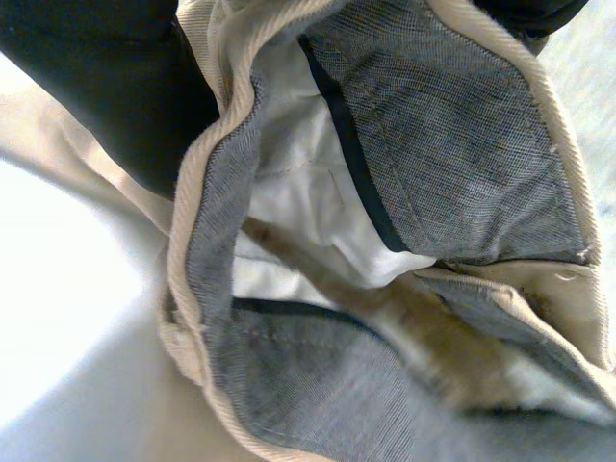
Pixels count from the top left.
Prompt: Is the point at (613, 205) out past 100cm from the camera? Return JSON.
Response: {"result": false}

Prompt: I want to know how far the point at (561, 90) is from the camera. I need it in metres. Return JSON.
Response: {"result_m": 0.515}

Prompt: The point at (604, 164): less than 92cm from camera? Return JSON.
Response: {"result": true}

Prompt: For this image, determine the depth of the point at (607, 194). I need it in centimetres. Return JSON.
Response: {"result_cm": 52.8}

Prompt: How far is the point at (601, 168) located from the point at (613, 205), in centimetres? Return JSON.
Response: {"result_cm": 5.6}

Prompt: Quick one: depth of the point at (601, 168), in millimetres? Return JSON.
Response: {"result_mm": 522}

